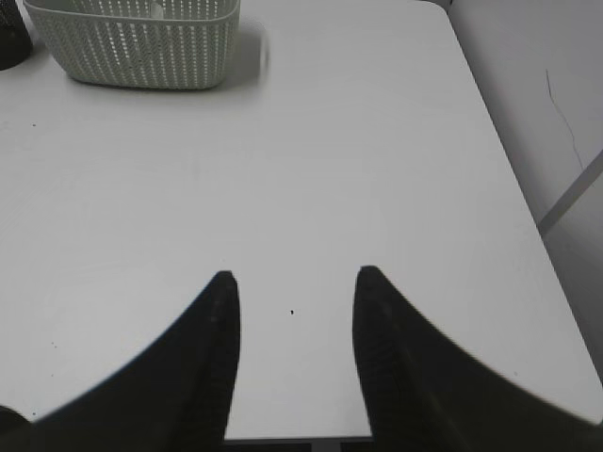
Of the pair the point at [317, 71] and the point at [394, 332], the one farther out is the point at [317, 71].
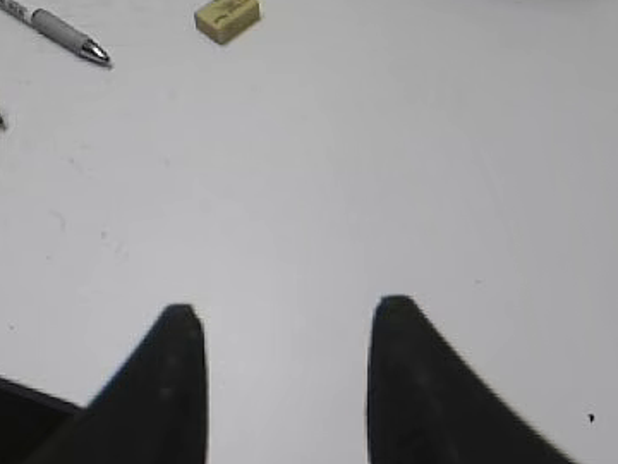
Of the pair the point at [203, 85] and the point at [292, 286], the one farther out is the point at [203, 85].
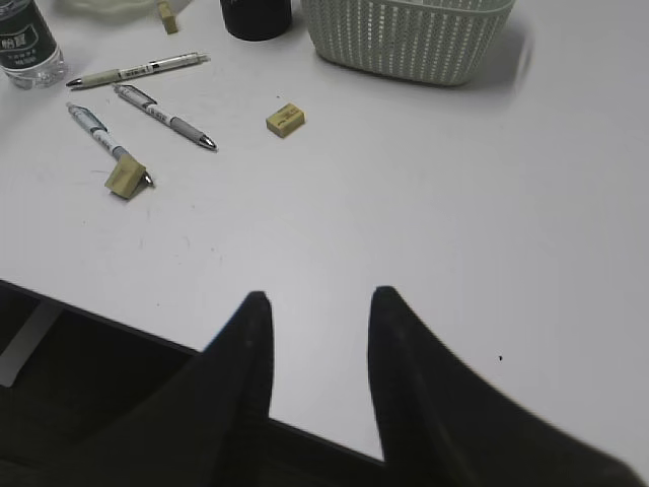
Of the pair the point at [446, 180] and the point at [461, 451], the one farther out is the point at [446, 180].
